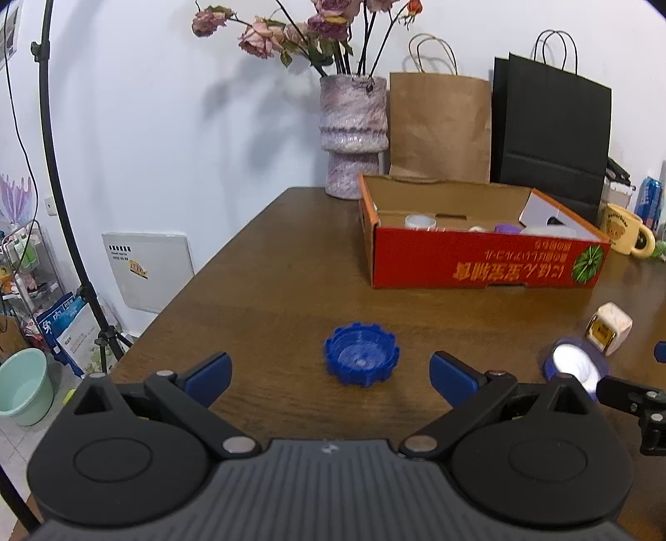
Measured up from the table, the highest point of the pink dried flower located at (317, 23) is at thirty-three centimetres.
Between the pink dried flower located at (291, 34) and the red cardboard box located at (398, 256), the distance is fifty-one centimetres.
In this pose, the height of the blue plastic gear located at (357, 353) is two centimetres.
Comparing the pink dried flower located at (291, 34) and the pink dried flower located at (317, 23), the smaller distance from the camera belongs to the pink dried flower located at (317, 23).
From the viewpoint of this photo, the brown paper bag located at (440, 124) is fifty-two centimetres away.
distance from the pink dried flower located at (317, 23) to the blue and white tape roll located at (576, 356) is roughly fifty-two centimetres
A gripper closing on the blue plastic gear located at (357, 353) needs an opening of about five centimetres.
